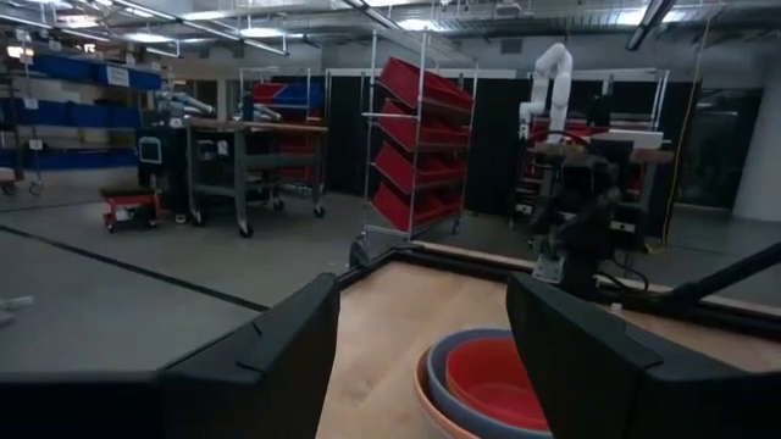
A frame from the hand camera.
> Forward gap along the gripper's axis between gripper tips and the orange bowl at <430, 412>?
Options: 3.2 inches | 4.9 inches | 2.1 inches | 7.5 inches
4.9 inches
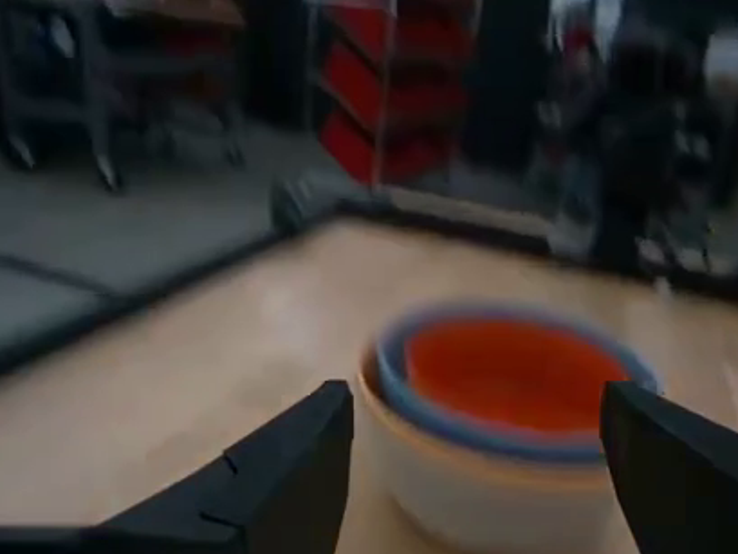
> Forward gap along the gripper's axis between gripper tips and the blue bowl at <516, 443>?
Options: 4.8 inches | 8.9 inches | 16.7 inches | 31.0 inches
4.8 inches
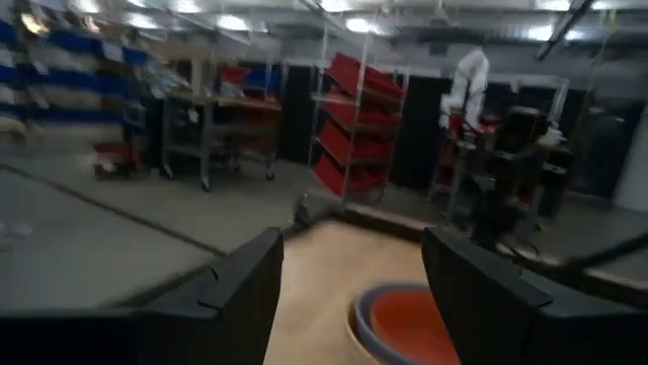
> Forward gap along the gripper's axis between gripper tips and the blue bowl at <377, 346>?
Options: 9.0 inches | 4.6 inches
4.6 inches
